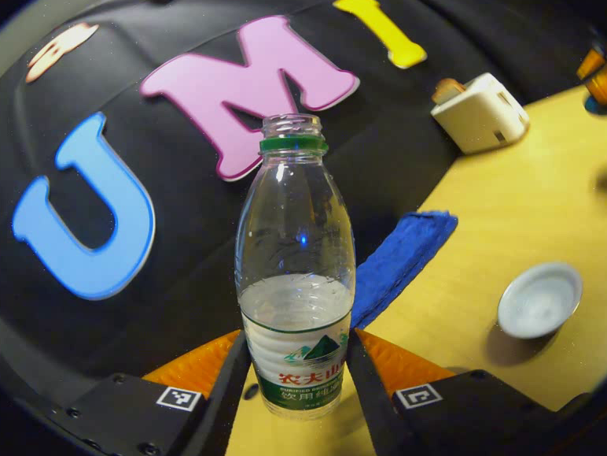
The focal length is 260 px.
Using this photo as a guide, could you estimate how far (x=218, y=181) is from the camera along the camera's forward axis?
0.397 meters

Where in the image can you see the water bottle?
(295,275)

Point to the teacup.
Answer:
[539, 299]

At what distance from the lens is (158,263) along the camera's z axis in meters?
0.387

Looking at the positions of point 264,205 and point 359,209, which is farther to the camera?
point 359,209

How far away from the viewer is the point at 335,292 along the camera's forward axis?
10.5 centimetres

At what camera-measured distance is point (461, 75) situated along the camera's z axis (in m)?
0.536

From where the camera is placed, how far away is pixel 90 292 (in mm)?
332

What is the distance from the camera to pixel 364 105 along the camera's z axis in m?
0.465

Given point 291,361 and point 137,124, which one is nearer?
point 291,361

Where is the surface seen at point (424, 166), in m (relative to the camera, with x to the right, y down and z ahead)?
(0.280, -0.156, 0.516)

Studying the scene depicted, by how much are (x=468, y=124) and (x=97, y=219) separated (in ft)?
2.674

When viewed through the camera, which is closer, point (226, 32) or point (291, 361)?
point (291, 361)

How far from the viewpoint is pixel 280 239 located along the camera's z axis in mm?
100

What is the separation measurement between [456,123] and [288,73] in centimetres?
42.0

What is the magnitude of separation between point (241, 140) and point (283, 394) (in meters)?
0.405

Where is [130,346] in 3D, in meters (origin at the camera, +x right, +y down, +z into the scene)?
(-0.361, 0.294, 0.384)

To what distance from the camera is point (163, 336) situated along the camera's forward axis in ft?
1.340

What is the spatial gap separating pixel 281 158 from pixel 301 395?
0.138 metres
